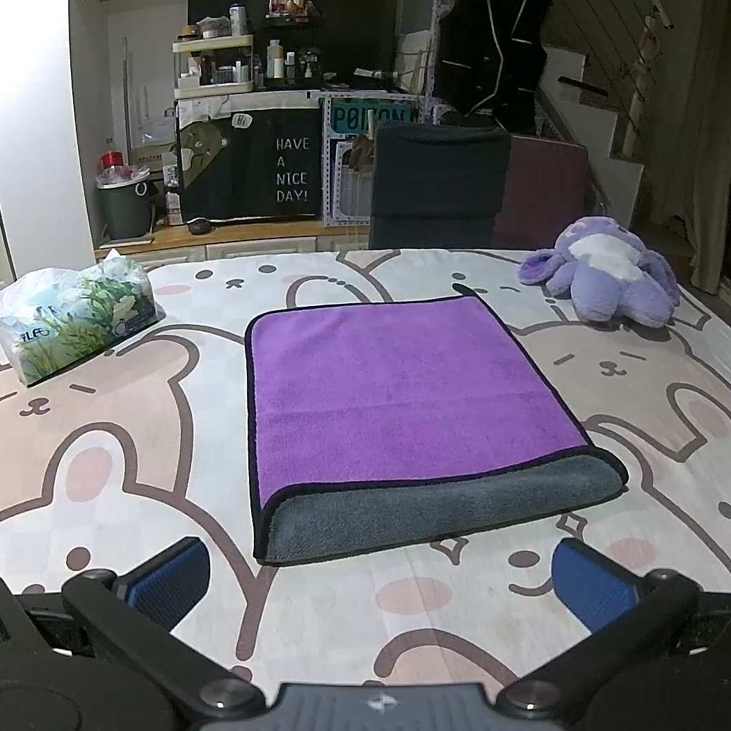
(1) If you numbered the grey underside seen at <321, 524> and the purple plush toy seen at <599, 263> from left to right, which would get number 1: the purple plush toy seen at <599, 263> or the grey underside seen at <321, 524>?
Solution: the grey underside
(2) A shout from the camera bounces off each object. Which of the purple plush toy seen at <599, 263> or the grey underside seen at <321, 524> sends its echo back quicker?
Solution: the grey underside
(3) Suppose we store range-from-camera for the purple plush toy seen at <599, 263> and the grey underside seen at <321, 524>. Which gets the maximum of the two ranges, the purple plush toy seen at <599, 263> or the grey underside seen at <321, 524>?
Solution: the purple plush toy
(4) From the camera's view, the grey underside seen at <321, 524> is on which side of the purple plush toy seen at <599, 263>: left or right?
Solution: left
